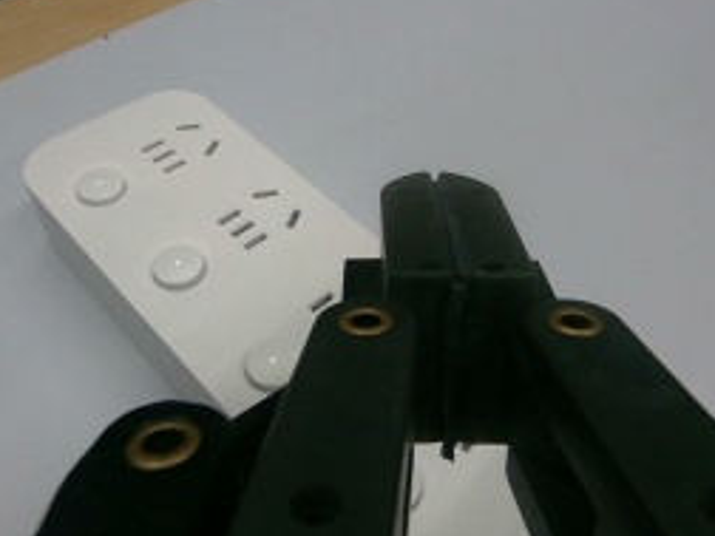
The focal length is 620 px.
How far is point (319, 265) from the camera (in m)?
0.178
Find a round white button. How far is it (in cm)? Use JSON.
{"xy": [180, 262], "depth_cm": 17.2}
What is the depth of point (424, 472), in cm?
14.3
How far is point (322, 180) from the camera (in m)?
0.247
